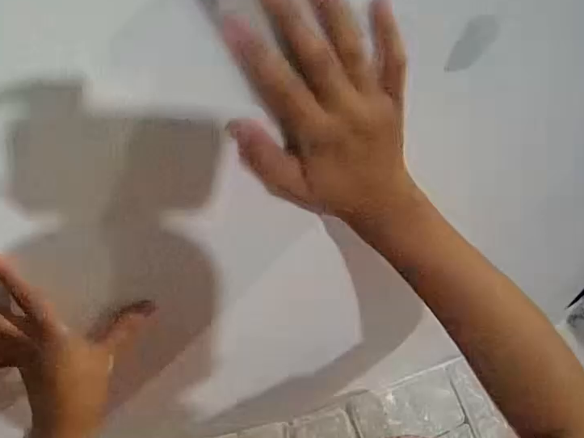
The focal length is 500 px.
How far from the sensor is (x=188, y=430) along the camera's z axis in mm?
599

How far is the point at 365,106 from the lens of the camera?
27.2 centimetres

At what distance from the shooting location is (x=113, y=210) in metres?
0.280

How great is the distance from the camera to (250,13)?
230mm

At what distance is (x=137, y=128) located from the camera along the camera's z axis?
24.7 cm

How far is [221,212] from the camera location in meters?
0.323

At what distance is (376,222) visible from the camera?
0.312m
